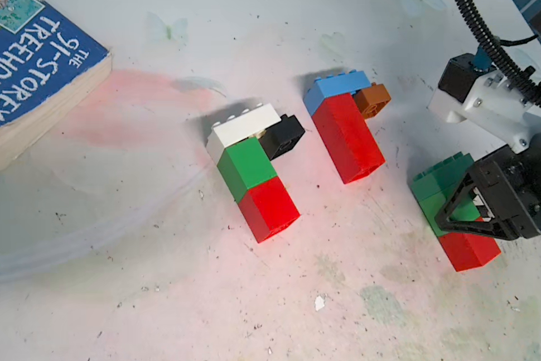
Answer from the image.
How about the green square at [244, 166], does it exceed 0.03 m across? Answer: yes
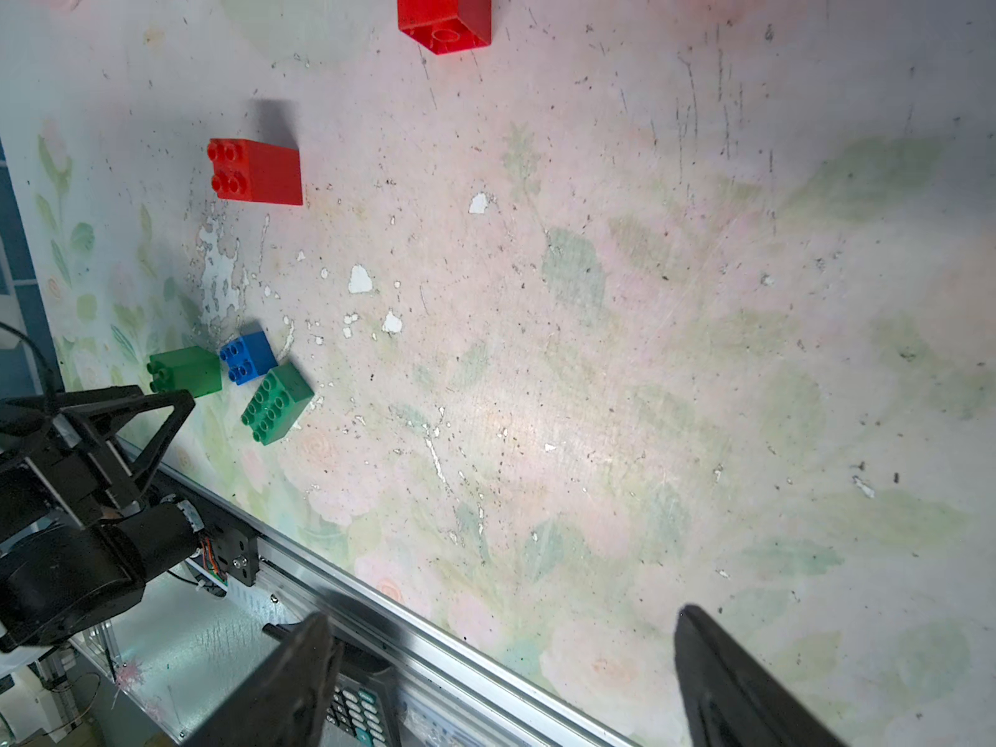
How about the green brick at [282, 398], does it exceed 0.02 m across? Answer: yes
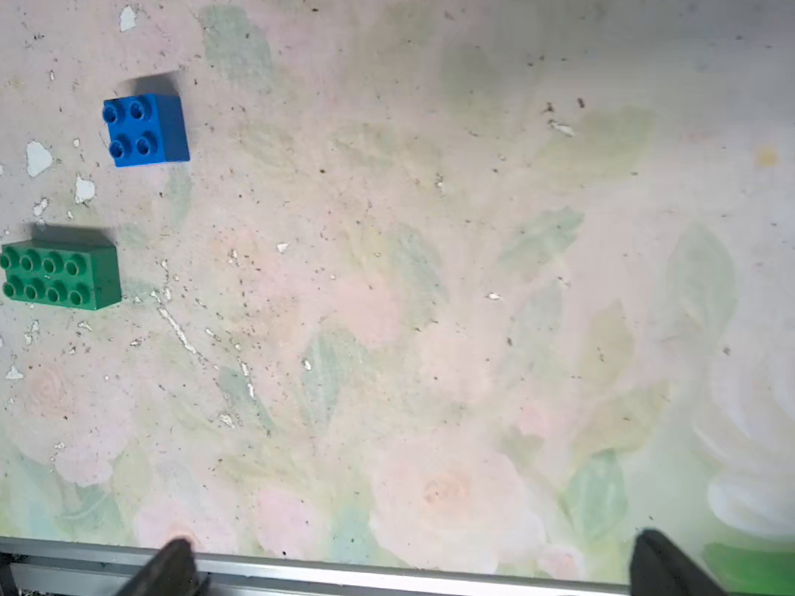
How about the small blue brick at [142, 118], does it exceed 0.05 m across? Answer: no
